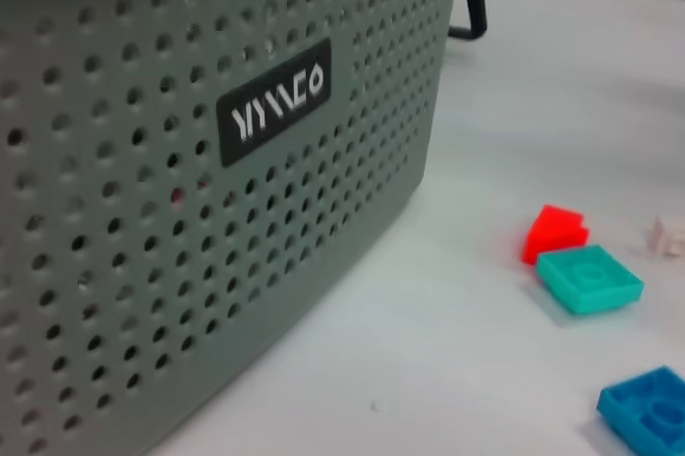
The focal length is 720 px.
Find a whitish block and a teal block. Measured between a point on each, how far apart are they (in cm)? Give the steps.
Whitish block: at (678, 236), depth ≈ 34.1 cm
Teal block: at (588, 278), depth ≈ 30.8 cm
Difference across the image ≈ 5.7 cm
Depth difference = 34.1 - 30.8 = 3.3 cm
Straight-line distance = √(difference across the image² + depth difference²) = √(5.7² + 3.3²) = 6.6 cm
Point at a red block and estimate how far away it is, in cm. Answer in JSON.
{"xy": [554, 229], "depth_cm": 33.4}
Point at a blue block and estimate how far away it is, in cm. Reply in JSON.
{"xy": [656, 412], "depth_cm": 24.4}
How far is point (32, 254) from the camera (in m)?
0.160
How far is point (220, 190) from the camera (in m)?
0.207
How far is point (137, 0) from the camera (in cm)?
16.0
